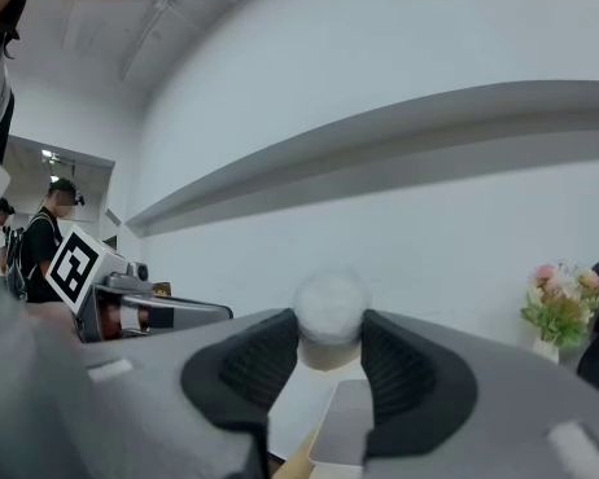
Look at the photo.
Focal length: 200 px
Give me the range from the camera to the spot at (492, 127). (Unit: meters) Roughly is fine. 0.34 m.
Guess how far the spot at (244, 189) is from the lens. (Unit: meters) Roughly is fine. 0.88 m.
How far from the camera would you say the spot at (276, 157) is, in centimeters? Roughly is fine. 64 cm.
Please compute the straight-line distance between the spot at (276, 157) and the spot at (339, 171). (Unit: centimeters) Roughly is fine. 22 cm.
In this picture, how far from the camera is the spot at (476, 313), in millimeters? 383 mm.
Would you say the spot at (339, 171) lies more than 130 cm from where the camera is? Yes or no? No.
